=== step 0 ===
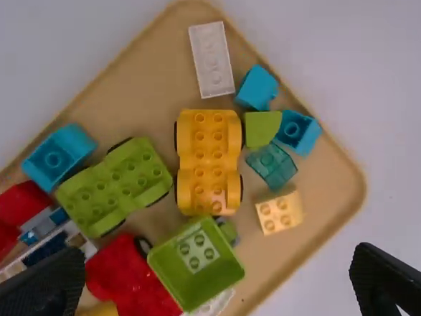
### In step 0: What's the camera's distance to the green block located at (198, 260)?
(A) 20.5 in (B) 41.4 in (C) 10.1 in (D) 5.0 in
(C)

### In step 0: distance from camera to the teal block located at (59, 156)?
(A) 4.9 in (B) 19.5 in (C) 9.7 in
(C)

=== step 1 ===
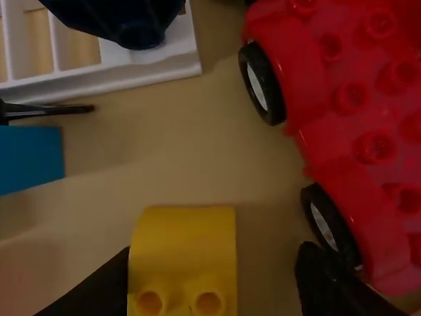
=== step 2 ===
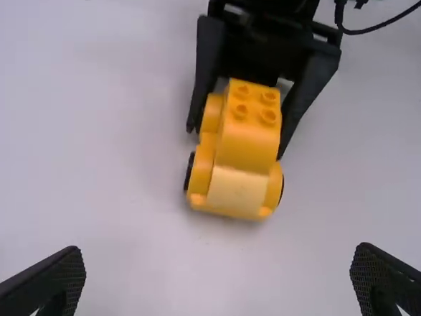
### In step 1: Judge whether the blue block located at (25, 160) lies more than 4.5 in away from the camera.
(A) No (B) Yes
(A)

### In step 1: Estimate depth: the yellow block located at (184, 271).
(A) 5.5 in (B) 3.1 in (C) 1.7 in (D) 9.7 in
(B)

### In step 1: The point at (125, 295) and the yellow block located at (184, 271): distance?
0.7 in

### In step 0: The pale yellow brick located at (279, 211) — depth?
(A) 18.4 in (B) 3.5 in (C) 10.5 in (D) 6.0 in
(C)

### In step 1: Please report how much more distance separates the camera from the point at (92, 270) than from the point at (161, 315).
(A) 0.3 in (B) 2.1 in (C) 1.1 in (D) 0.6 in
(C)

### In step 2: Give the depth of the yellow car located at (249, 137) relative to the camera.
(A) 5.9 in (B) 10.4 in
(A)

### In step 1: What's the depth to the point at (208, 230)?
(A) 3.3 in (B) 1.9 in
(A)

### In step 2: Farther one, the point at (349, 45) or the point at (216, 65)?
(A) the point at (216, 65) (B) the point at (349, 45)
(B)

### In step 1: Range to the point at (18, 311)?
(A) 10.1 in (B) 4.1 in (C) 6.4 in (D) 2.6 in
(B)

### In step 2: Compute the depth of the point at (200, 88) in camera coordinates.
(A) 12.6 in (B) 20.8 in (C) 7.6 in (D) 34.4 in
(C)

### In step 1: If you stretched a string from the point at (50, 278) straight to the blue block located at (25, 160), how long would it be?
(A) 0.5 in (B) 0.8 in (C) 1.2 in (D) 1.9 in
(D)

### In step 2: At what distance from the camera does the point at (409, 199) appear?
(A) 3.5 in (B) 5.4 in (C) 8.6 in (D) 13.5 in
(C)

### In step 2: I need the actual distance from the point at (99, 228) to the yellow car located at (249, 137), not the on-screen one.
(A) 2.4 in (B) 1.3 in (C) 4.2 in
(C)

